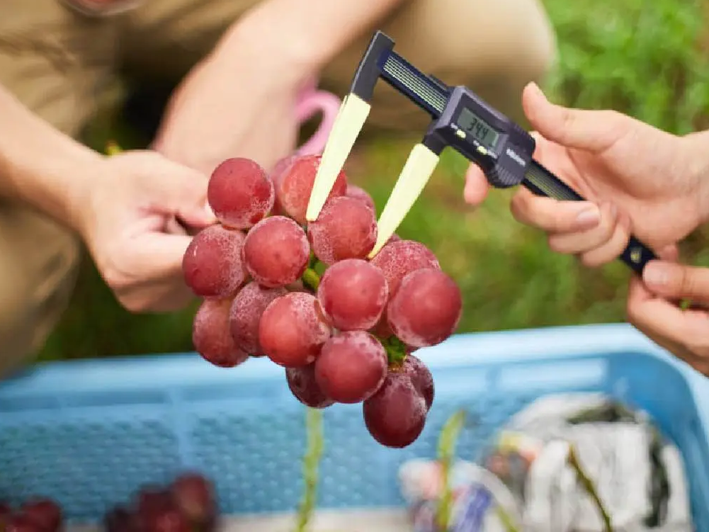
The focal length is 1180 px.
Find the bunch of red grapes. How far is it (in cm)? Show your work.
Position in the image: (320, 295)
Opposite edges: (207, 195), (432, 397)
Size in the image = √((432 - 207)² + (397 - 195)²) = 302 px
Real size ≈ 14.1 cm
Depth = focal length × real size / size in the image = 1180 × 14.1 / 302 = 55.1 cm
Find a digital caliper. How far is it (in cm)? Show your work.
Position in the image: (441, 132)
Opposite edges: (342, 107), (656, 258)
Size in the image = √((656 - 342)² + (258 - 107)²) = 348 px
Real size ≈ 18.0 cm
Depth = focal length × real size / size in the image = 1180 × 18.0 / 348 = 61.0 cm
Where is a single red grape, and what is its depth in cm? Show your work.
Position in the image: (424, 307)
Opposite edges: (404, 341), (445, 273)
Size in the image = √((445 - 404)² + (341 - 273)²) = 79 px
Real size ≈ 3.6 cm
Depth = focal length × real size / size in the image = 1180 × 3.6 / 79 = 53.8 cm
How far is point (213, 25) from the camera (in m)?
0.90
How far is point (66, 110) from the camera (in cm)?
87.6
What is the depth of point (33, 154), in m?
0.77
